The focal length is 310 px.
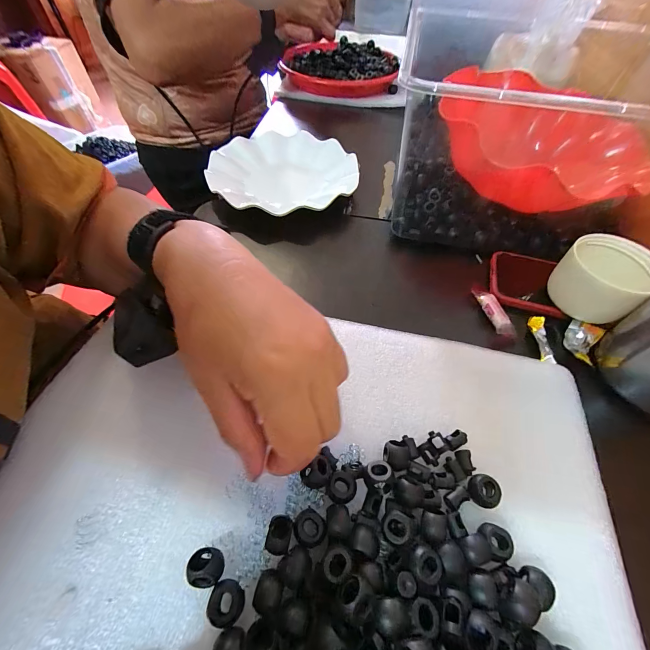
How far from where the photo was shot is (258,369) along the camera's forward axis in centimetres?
13.5

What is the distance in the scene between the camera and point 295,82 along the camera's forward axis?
543mm

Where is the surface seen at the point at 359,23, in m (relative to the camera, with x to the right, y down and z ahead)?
(0.100, -0.868, 0.888)

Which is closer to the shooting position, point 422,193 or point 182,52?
point 422,193

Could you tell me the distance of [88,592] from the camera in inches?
6.26

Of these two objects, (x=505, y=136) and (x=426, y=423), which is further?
(x=505, y=136)

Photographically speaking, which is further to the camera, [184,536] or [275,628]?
[184,536]

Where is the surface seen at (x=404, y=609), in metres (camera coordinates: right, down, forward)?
(0.036, 0.130, 0.141)

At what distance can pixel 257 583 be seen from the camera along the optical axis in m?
0.16

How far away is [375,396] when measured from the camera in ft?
0.74

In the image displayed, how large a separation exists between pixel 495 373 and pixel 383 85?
551 mm

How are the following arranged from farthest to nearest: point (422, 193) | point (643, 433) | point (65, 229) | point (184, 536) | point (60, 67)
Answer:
point (60, 67), point (422, 193), point (643, 433), point (65, 229), point (184, 536)

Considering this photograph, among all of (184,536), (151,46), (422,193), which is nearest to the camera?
(184,536)

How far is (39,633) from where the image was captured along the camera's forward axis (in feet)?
0.49

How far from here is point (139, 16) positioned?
1.258 ft

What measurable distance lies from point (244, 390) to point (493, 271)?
0.28 m

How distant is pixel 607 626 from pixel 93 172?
1.423 ft

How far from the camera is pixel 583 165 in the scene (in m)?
0.40

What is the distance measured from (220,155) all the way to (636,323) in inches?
17.91

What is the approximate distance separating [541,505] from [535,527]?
1.4cm

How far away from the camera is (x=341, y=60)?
55.7 cm

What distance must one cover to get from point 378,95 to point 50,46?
204.1 cm

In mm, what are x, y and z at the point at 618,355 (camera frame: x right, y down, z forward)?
(227, 23, 239)
